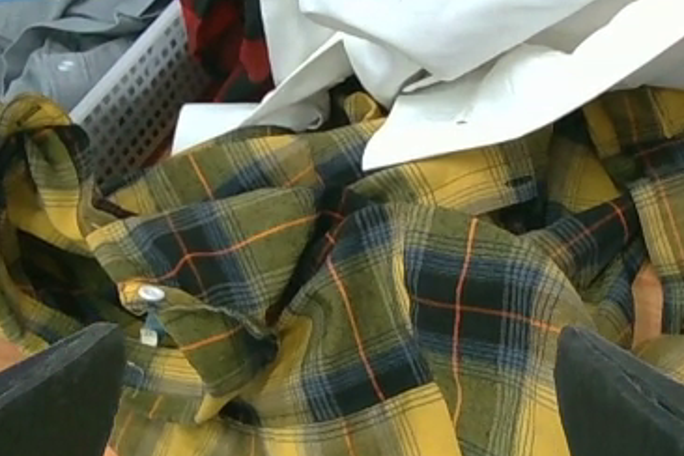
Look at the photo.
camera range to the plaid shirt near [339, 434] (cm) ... 36.9
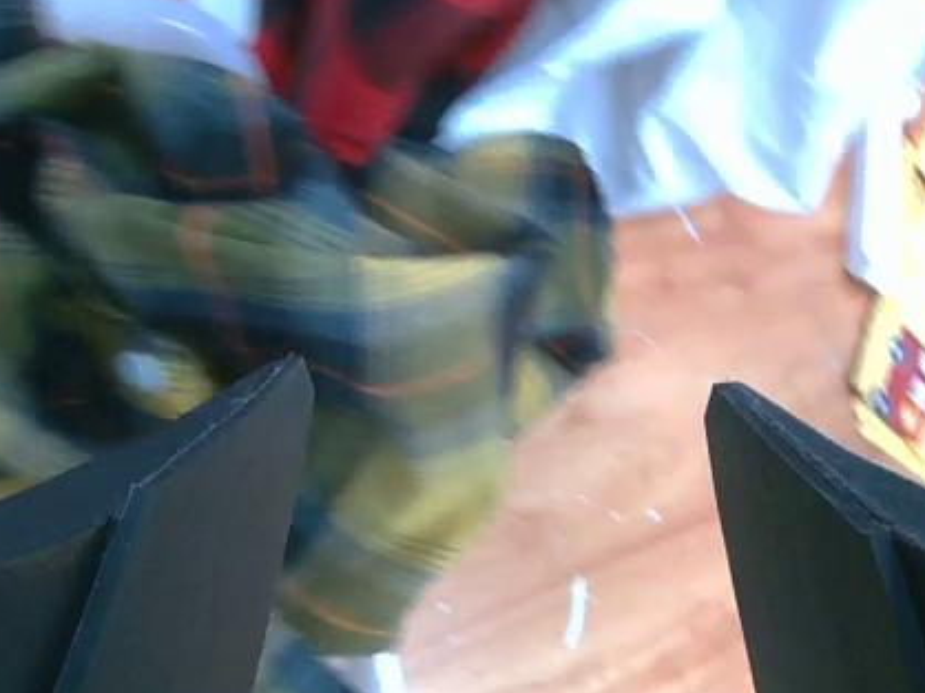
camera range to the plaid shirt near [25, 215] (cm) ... 21.8
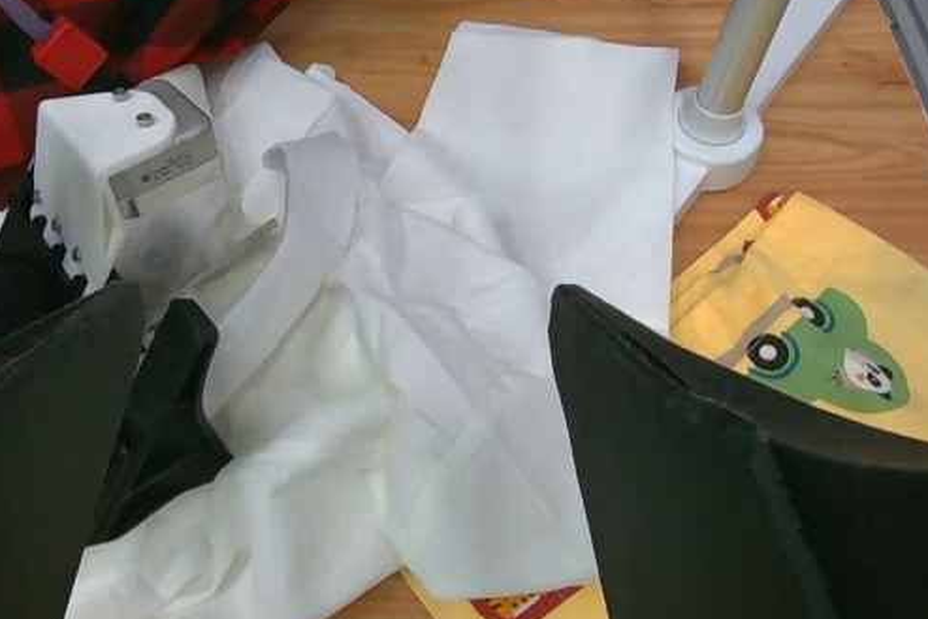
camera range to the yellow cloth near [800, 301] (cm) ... 35.7
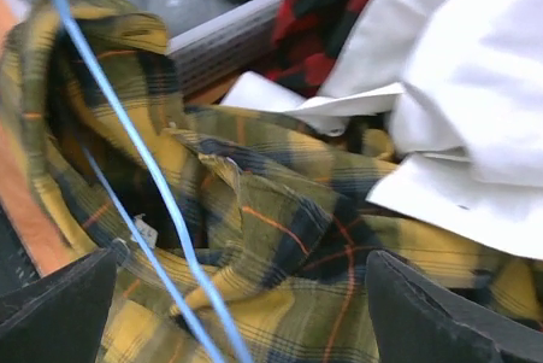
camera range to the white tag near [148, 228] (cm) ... 35.5
